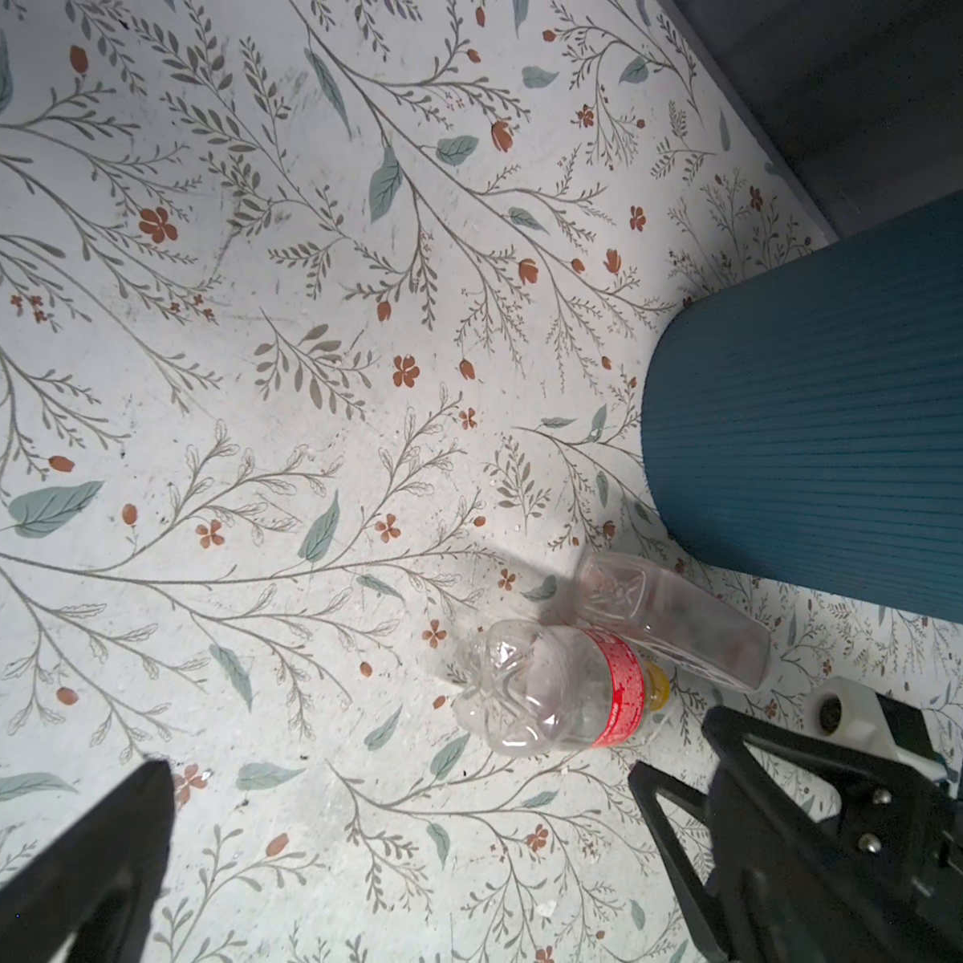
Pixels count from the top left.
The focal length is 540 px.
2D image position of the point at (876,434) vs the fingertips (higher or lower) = higher
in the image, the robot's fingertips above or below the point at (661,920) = above
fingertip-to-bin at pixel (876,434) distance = 27 centimeters
